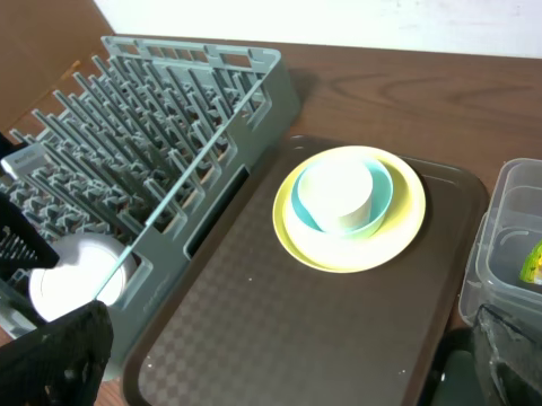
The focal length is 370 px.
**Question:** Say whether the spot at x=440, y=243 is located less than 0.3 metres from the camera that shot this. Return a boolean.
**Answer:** False

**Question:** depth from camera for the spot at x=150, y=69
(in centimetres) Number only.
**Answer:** 70.4

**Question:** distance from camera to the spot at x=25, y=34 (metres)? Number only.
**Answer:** 0.843

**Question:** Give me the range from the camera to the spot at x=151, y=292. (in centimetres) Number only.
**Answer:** 43.8

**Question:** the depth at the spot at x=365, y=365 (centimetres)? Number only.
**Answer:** 35.2

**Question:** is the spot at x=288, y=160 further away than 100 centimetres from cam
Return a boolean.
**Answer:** False

